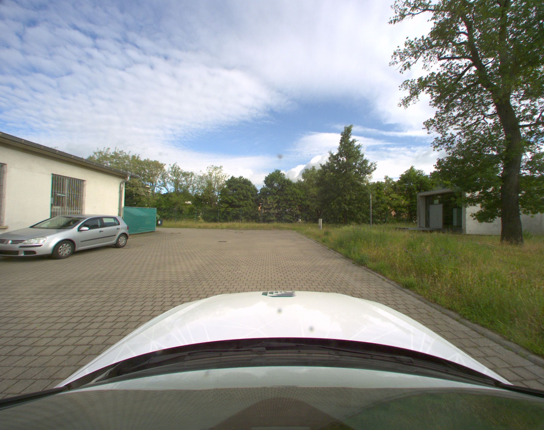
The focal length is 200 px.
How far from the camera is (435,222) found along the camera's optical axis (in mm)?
22612

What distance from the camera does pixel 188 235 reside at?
1607 centimetres

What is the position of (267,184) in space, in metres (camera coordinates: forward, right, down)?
(41.28, -1.63, -5.95)

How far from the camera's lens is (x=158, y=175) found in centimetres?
4366

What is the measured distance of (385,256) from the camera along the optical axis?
593 cm

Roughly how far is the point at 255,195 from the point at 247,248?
3277cm

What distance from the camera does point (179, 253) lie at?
8309mm

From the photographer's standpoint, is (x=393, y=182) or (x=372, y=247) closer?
(x=372, y=247)

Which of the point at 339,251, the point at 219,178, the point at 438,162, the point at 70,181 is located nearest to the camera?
the point at 339,251

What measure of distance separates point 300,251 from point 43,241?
8.86 meters

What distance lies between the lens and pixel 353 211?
25385 millimetres

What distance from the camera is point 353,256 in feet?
23.0

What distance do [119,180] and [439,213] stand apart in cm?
2932

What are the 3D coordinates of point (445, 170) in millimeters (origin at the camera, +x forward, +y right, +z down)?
(11490, 9554, -2396)

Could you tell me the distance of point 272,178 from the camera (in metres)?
41.6

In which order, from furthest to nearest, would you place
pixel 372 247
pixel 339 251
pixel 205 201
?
pixel 205 201
pixel 339 251
pixel 372 247

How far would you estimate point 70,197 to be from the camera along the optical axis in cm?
995

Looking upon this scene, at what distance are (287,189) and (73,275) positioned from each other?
123ft

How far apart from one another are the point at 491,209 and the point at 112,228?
18735 mm

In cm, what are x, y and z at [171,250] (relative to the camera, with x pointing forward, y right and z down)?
(904, -464, 162)

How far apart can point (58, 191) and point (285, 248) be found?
1080 cm

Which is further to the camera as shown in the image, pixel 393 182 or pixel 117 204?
pixel 393 182

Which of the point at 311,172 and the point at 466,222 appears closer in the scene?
the point at 466,222
